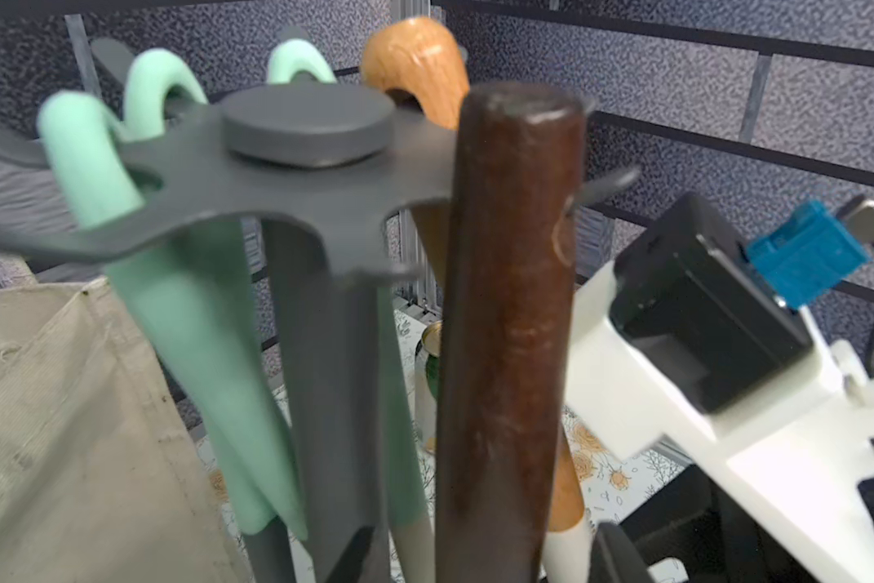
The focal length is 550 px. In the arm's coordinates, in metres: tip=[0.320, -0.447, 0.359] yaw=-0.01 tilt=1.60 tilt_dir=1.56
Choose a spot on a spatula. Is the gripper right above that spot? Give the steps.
Spatula: pixel (509, 304)
Going straight down, the gripper lands at: (479, 549)
Offset right in the picture ~ 0.004 m
Offset up in the picture ~ 0.000 m
Picture right, in the arm's axes = (cos(yaw), sin(yaw)) = (cos(-0.01), sin(-0.01)) = (1.000, -0.010)
Picture up, in the arm's axes = (-sin(yaw), cos(yaw)) = (0.010, 1.000)
Move = offset right * picture right + offset up * picture up = 0.004 * (1.000, -0.010) + 0.000 * (0.010, 1.000) = (0.004, 0.000) m
Goal = tip + move = (0.320, -0.447) + (0.004, 0.000) = (0.324, -0.447) m
Distance to move = sqrt(0.004**2 + 0.000**2) = 0.004 m
Lined up (within 0.02 m)? 0.004 < 0.02, so yes
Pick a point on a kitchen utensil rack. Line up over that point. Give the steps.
Kitchen utensil rack: pixel (309, 134)
Going straight down, the gripper lands at: (479, 549)
Offset right in the picture ~ -0.025 m
Offset up in the picture ~ 0.011 m
Picture right, in the arm's axes = (cos(yaw), sin(yaw)) = (cos(-0.01), sin(-0.01)) = (1.000, -0.010)
Picture up, in the arm's axes = (-sin(yaw), cos(yaw)) = (0.010, 1.000)
Move = offset right * picture right + offset up * picture up = -0.025 * (1.000, -0.010) + 0.011 * (0.010, 1.000) = (-0.025, 0.011) m
Goal = tip + move = (0.320, -0.447) + (-0.025, 0.011) = (0.295, -0.436) m
Distance to move = sqrt((-0.025)**2 + 0.011**2) = 0.027 m
Lined up to begin with (within 0.02 m)? 0.027 >= 0.02, so no
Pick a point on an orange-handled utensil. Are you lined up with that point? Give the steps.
Orange-handled utensil: pixel (415, 75)
Going straight down, the gripper lands at: (479, 549)
Offset right in the picture ~ -0.013 m
Offset up in the picture ~ 0.045 m
Picture right, in the arm's axes = (cos(yaw), sin(yaw)) = (cos(-0.01), sin(-0.01)) = (1.000, -0.010)
Picture up, in the arm's axes = (-sin(yaw), cos(yaw)) = (0.010, 1.000)
Move = offset right * picture right + offset up * picture up = -0.013 * (1.000, -0.010) + 0.045 * (0.010, 1.000) = (-0.013, 0.045) m
Goal = tip + move = (0.320, -0.447) + (-0.013, 0.045) = (0.307, -0.402) m
Distance to move = sqrt((-0.013)**2 + 0.045**2) = 0.047 m
Lined up (within 0.02 m)? 0.047 >= 0.02, so no
